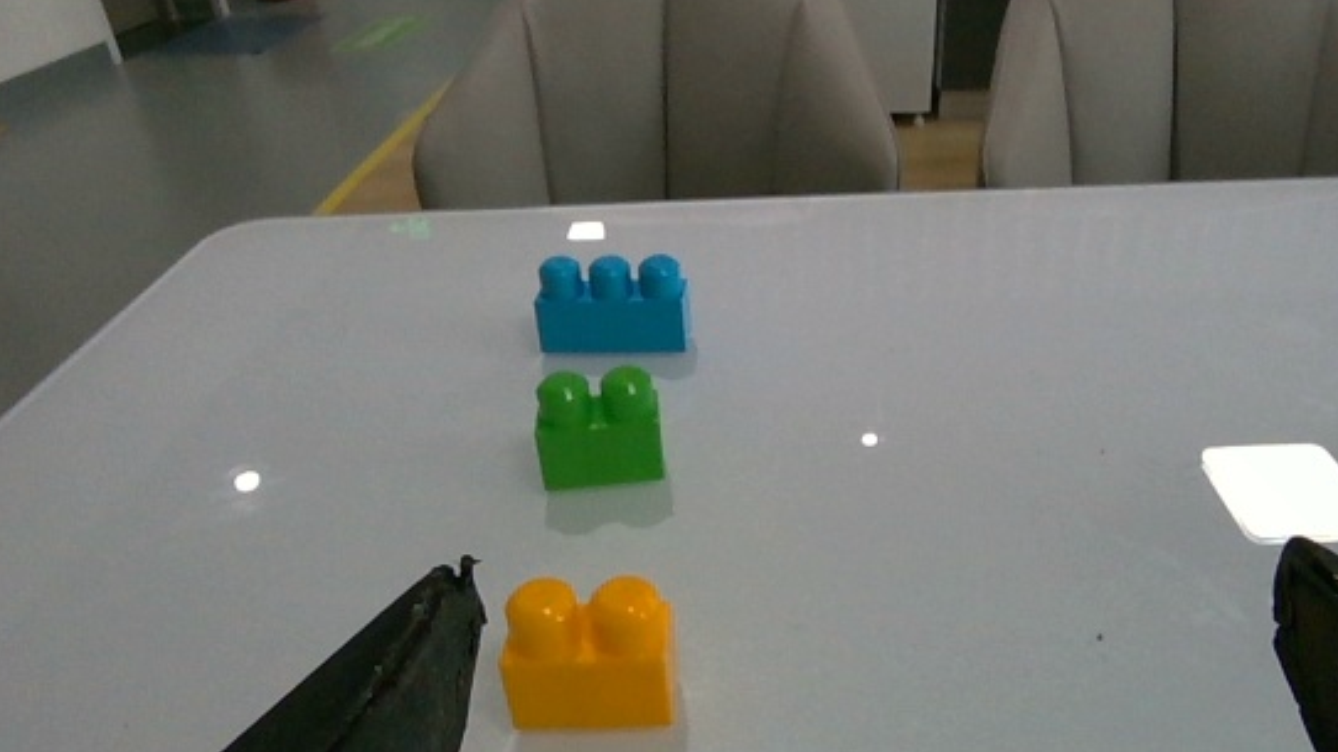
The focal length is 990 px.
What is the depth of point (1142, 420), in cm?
56.3
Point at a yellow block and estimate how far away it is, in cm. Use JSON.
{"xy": [590, 652], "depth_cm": 36.9}
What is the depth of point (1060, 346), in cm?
64.3
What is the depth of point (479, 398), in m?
0.604
